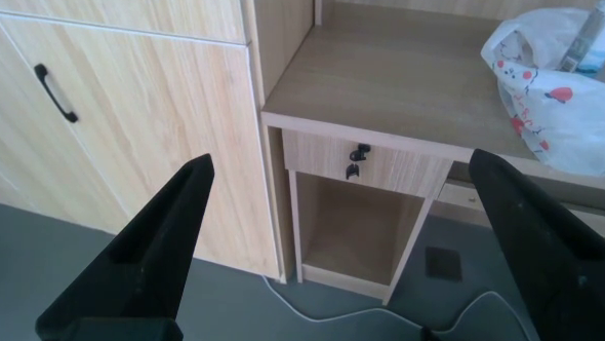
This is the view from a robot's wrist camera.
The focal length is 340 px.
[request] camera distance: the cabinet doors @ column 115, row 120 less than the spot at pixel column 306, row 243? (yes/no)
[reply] Yes
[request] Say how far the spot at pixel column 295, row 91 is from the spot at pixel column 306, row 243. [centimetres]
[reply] 45.9 cm
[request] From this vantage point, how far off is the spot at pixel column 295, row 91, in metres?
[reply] 0.551 m
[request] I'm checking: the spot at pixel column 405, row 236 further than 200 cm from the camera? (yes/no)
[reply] No
